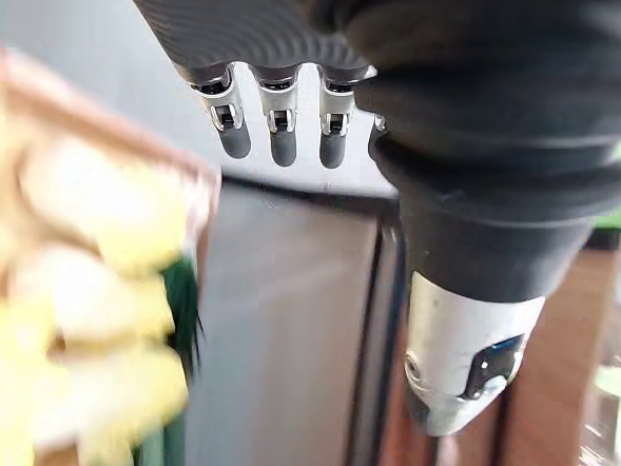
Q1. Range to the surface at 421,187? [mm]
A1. Somewhere near 67 millimetres.

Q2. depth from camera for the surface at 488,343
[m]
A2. The camera is 0.082 metres from the surface at 488,343.

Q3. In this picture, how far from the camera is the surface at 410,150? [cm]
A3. I'd say 6.9 centimetres.

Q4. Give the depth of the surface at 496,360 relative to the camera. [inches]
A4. Approximately 3.3 inches.

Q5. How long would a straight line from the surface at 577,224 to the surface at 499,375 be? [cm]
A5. Looks like 4.8 centimetres.

